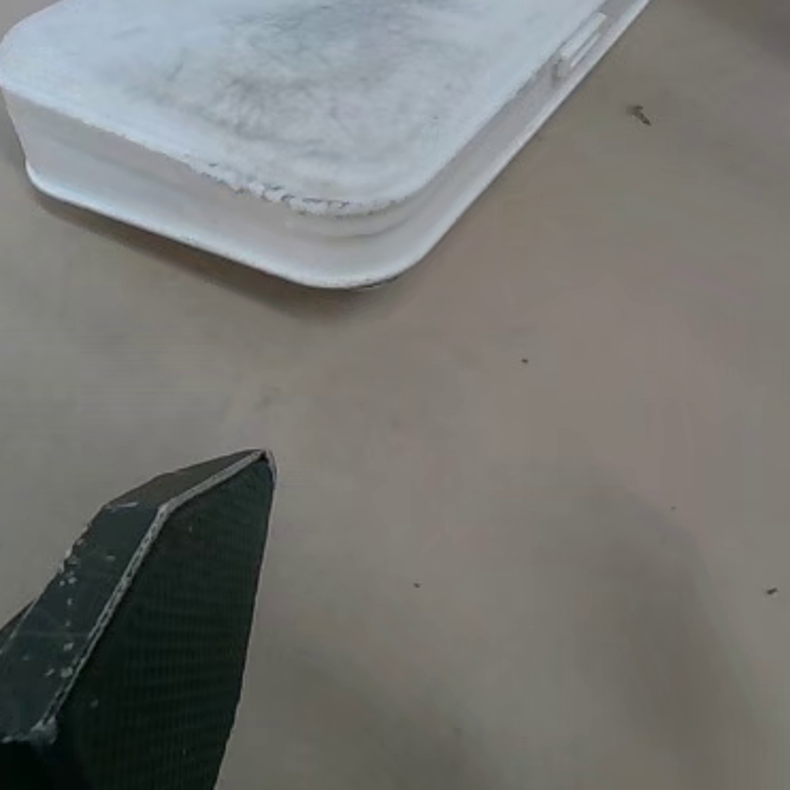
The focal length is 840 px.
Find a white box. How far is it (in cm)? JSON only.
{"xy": [343, 84], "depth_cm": 15.5}
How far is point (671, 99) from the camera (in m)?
0.221
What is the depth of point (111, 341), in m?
0.140
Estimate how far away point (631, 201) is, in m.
0.191
